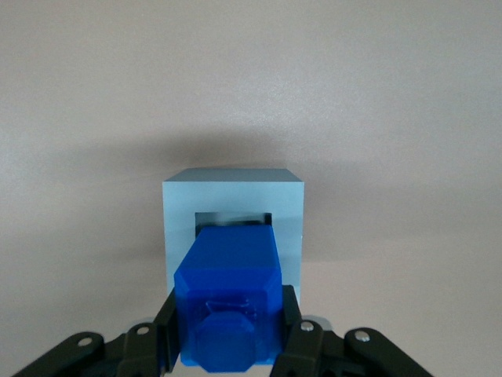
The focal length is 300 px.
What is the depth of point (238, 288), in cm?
12.4
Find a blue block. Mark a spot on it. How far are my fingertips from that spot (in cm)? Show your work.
Where the fingertips would meet: at (235, 293), depth ≈ 15.5 cm
Blue block: at (227, 278), depth ≈ 12.9 cm
Ahead = object depth - fingertip depth = 12.9 - 15.5 = -2.6 cm
Right of the fingertips ≈ -0.2 cm
Down from the fingertips ≈ -1.5 cm
Straight-line distance = √(ahead² + right² + down²) = √((-2.6)² + (-0.2)² + (-1.5)²) = 3.0 cm
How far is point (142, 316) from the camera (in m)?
0.289
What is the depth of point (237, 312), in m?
0.122
